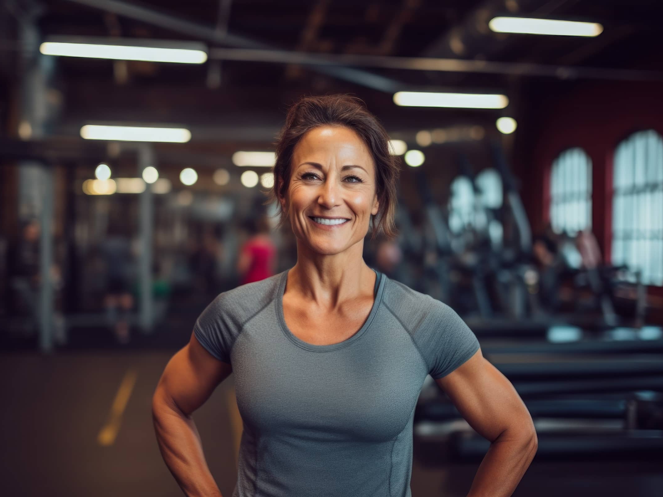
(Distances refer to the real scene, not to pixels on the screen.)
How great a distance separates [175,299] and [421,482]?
9.79 meters

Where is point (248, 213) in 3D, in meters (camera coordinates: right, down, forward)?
(-1.65, -0.70, 12.13)

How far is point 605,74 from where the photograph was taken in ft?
29.7

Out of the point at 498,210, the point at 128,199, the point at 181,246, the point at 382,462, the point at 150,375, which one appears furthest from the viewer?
the point at 181,246

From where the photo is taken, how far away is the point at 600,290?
7.29m

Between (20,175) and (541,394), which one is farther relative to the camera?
(20,175)

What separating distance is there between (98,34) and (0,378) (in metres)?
6.48

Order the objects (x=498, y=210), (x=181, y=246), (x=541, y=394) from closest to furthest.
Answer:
(x=541, y=394), (x=498, y=210), (x=181, y=246)

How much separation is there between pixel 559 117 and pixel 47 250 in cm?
913

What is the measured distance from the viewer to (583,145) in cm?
1070

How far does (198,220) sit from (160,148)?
1.69m

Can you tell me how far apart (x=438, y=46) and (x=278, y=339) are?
25.8ft

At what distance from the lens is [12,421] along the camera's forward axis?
4.11 meters

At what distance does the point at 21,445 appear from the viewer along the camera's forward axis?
366cm

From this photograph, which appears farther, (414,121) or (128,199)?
(414,121)

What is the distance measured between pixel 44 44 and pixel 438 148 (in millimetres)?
8000

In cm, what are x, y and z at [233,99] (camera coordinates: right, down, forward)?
(-192, -293, 1194)

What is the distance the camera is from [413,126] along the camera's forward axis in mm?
12117

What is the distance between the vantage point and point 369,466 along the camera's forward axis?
1.10 metres

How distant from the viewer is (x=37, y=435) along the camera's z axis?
3.84 metres

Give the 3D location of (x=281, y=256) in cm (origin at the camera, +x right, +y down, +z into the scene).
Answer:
(-103, 17, 1256)

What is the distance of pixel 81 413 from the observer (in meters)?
4.30

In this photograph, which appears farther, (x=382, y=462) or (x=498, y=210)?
(x=498, y=210)
